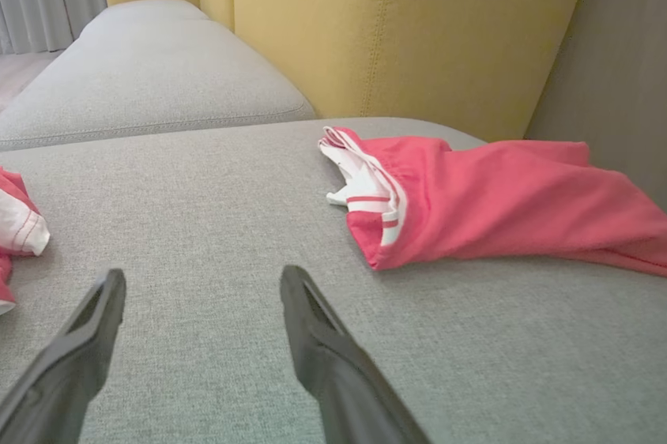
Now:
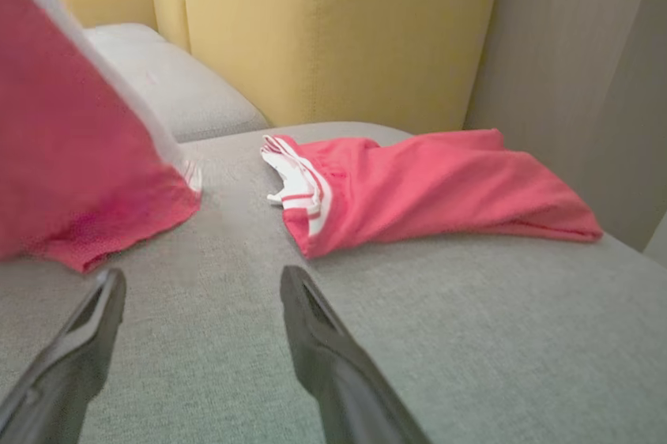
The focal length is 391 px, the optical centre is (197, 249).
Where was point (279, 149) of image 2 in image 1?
[342, 144]
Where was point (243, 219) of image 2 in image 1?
[299, 217]
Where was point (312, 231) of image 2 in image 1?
[386, 241]
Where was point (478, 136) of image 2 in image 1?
[565, 148]
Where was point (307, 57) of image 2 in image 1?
[367, 45]
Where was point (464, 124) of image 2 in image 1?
[530, 125]
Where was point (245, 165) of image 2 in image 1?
[299, 157]
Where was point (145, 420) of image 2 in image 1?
[191, 438]
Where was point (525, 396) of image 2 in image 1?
out of view
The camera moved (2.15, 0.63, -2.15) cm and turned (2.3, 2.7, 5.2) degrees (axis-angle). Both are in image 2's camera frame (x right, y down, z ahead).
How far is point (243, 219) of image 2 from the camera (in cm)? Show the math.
Match in image 1: (299, 217)
Lens distortion: small
Without the rotation = (299, 217) rotated by (-2.3, -2.7, -5.2) degrees = (277, 225)
Disparity in x = 277 − 243 = 34 px
Pixels from centre = 277 − 197 = 80 px
Depth = (focal length × move right − pixels from centre × move ahead) / disparity = (391 × 2.15 − 80 × (-2.15)) / 34 = (840.65 − (-172)) / 34 = 1012.65 / 34 = 29.8 cm
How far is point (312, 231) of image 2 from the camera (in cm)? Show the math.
Match in image 1: (386, 241)
Lens distortion: small
Without the rotation = (386, 241) rotated by (-2.3, -2.7, -5.2) degrees = (363, 241)
Disparity in x = 363 − 312 = 51 px
Pixels from centre = 363 − 197 = 166 px
Depth = (focal length × move right − pixels from centre × move ahead) / disparity = (391 × 2.15 − 166 × (-2.15)) / 51 = (840.65 − (-356.9)) / 51 = 1197.55 / 51 = 23.5 cm
